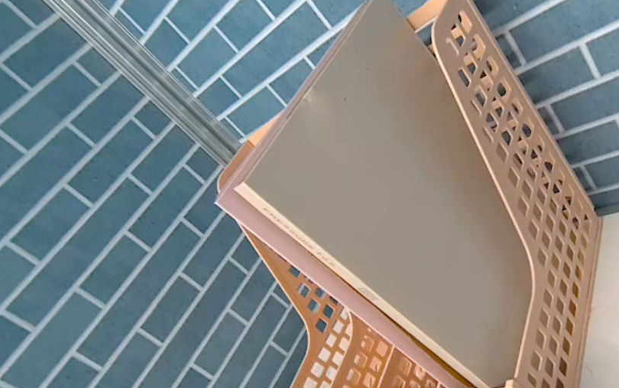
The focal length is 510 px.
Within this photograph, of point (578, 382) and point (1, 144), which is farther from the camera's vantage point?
point (1, 144)

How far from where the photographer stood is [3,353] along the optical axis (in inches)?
27.23

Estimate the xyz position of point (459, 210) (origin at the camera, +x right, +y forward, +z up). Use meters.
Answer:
(0.125, 0.427, -0.011)

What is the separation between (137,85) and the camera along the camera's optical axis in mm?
847

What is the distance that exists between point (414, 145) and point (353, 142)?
6.5 cm

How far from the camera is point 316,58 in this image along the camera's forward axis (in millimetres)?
677

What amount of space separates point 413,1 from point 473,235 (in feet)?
0.79

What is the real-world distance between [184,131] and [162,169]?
0.07m

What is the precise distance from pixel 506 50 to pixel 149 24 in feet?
1.57

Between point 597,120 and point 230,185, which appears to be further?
point 597,120

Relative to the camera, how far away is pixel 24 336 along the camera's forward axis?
2.313ft

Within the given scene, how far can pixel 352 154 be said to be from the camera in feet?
1.25

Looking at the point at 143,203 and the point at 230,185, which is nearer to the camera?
the point at 230,185

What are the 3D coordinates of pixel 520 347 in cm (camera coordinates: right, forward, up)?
(16.1, 36.8, -10.9)

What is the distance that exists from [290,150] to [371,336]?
0.32 m

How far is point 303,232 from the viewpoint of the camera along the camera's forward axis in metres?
0.34

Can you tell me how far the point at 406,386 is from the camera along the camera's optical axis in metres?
0.50

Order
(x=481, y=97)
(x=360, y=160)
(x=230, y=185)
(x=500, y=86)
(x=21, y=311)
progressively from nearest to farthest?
(x=230, y=185), (x=360, y=160), (x=481, y=97), (x=500, y=86), (x=21, y=311)

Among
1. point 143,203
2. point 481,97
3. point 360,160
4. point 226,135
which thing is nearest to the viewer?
point 360,160

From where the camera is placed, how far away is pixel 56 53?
80.7cm

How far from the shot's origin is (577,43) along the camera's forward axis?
46.6cm

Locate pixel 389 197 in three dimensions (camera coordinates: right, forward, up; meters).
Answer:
(0.059, 0.387, -0.002)

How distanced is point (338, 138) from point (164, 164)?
1.677 ft
